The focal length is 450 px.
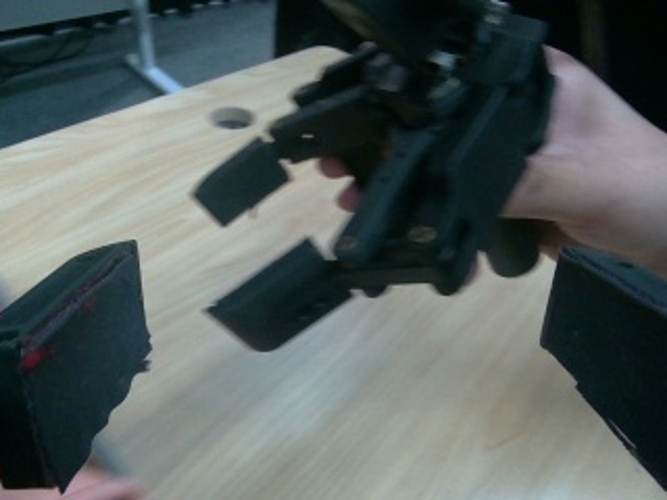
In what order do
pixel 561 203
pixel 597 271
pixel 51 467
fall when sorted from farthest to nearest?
pixel 561 203
pixel 597 271
pixel 51 467

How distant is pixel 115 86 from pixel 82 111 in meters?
0.21

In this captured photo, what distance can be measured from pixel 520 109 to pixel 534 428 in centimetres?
22.9

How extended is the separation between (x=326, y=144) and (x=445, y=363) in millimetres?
194

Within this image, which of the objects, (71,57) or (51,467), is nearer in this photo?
(51,467)

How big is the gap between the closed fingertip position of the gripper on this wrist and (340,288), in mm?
26

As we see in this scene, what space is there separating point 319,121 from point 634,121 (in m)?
0.12

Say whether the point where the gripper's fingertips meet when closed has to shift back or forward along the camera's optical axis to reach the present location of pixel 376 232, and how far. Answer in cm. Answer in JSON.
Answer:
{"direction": "forward", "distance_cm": 1.9}

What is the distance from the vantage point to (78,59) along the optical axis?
1770mm

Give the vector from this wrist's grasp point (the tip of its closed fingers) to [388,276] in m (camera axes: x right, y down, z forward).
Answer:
(0.014, 0.000, 0.018)

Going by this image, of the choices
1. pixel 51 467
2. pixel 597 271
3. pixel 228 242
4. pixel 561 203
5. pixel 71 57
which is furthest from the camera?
pixel 71 57

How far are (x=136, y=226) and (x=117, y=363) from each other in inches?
12.36

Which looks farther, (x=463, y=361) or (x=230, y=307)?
(x=463, y=361)

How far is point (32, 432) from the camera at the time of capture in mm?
59

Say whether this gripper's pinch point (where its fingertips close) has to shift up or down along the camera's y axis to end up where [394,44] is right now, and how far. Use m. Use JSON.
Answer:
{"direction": "up", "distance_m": 0.075}

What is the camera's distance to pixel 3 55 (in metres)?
1.70

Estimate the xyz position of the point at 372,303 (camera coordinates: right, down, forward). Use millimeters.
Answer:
(28, 40, 346)

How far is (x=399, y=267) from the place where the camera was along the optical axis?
12.9 cm

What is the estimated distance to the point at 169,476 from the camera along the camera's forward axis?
240 millimetres

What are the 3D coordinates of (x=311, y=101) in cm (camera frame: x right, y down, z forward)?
(-1.0, -6.7, 20.4)

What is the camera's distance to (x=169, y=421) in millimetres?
260

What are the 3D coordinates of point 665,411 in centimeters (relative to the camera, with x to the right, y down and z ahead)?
(4.9, 2.4, 7.0)

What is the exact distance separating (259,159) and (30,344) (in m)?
0.15

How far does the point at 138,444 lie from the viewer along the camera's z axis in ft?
0.81

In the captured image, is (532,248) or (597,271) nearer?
(597,271)

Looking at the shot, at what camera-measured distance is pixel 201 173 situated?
42.5 cm

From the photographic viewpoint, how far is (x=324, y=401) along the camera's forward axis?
28.6 cm
